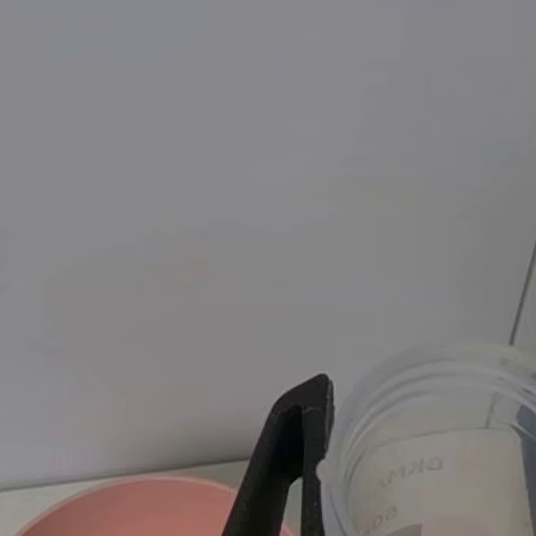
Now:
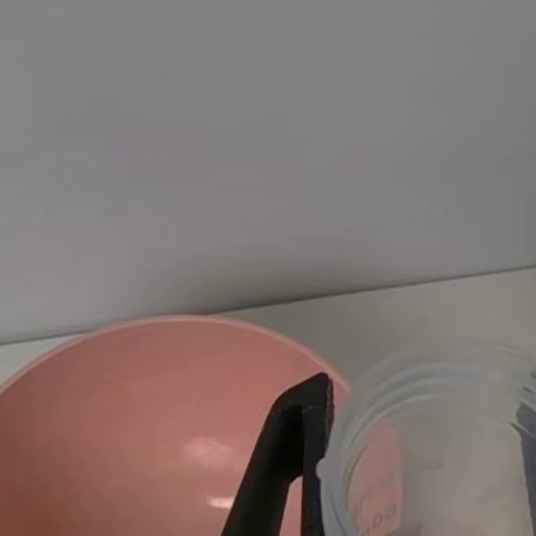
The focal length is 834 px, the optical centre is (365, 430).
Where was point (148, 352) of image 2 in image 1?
[138, 502]
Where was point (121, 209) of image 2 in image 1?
[119, 389]
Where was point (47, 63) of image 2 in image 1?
[76, 291]
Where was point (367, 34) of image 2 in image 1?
[312, 274]
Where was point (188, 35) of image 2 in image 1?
[182, 274]
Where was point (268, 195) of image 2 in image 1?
[234, 380]
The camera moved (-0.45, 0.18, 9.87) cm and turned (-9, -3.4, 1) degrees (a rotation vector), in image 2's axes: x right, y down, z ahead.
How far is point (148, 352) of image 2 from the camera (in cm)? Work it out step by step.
In image 1: (138, 502)
Lens distortion: small
Corrected for the turn = (138, 502) rotated by (9, 3.4, -1) degrees = (191, 374)
Parallax in x = 191 - 148 = 43 px
Pixels from centre = 191 - 365 = -174 px
Depth = (focal length * move right - pixels from centre * move ahead) / parallax = (834 * (-0.45) - (-174) * 9.87) / 43 = (-375.3 - (-1717.38)) / 43 = 1342.08 / 43 = 31.2 cm
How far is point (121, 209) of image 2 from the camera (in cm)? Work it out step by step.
In image 1: (119, 389)
Lens distortion: small
Corrected for the turn = (119, 389) rotated by (9, 3.4, -1) degrees = (166, 261)
Parallax in y = 261 - 209 = 52 px
Pixels from centre = 261 - 430 = -169 px
Depth = (focal length * move down - pixels from centre * move ahead) / parallax = (834 * 0.18 - (-169) * 9.87) / 52 = (150.12 - (-1668.03)) / 52 = 1818.15 / 52 = 35.0 cm
